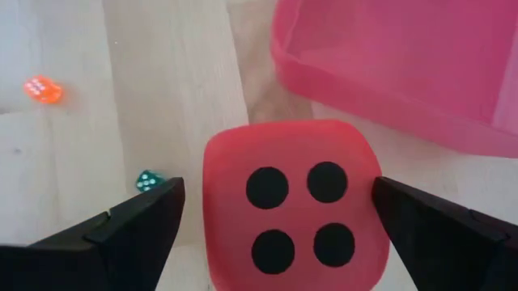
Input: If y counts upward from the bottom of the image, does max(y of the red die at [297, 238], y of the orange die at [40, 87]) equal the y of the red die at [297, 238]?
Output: No
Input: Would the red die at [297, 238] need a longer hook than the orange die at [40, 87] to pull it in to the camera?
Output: No
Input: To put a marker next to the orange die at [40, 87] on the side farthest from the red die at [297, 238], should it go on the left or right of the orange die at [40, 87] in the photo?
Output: Left
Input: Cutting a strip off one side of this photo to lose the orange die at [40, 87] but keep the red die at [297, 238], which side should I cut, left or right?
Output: Left
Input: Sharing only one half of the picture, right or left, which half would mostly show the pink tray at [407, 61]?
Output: Right
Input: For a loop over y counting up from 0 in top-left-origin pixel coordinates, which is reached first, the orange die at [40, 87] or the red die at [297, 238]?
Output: The orange die
